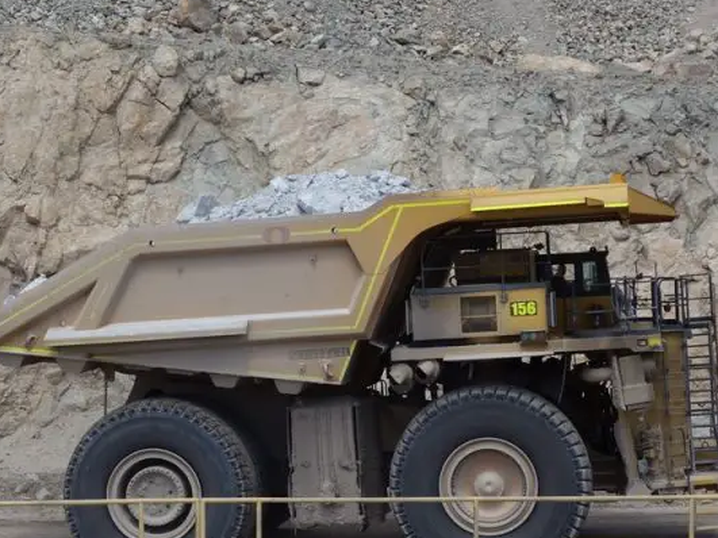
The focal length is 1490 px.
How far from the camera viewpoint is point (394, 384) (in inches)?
470

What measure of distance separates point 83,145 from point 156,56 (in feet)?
5.31

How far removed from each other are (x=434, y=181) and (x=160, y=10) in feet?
16.8

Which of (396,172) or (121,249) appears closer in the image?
(121,249)

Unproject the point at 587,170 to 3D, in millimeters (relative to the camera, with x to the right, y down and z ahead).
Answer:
(3053, -1307, 20115)

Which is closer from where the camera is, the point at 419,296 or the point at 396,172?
the point at 419,296

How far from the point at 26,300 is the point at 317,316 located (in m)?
2.43

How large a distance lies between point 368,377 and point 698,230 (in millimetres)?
8715

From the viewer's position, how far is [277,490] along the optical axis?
12.5 meters

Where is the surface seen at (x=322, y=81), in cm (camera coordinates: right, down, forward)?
(-51, -261, 2091)

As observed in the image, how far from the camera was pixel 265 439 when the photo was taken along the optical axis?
12406 millimetres

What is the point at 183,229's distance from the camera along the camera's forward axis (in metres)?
11.9

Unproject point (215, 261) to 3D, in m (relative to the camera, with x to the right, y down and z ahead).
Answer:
(-1.14, -0.06, 11.80)

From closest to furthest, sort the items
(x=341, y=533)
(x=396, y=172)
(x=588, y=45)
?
(x=341, y=533)
(x=396, y=172)
(x=588, y=45)

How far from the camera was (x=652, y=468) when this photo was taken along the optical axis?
11.6 metres

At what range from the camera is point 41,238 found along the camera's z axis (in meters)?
19.6

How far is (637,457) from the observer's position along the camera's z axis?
11546 millimetres

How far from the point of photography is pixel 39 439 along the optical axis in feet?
60.5

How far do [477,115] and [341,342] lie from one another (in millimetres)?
9710

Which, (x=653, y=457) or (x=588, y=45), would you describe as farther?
(x=588, y=45)

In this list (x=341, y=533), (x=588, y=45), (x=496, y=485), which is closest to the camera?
(x=496, y=485)

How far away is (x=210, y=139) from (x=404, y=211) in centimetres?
944

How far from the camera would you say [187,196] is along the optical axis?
20057mm
